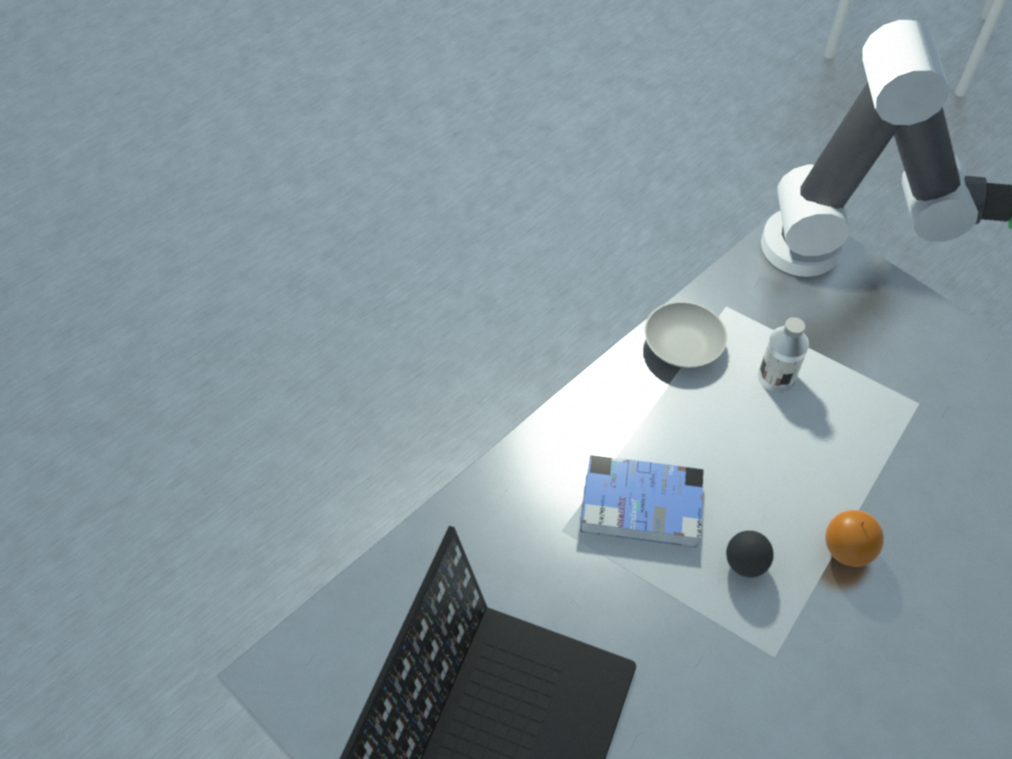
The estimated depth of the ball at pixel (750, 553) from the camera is 1.65 m.
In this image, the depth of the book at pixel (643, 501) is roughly 1.73 m.
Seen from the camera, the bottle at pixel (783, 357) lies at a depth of 1.82 m.
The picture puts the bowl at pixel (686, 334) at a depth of 1.95 m.
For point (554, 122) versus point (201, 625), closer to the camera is point (201, 625).
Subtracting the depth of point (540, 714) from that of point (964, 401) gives 0.33 m.
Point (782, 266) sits 2.03 m from the camera.
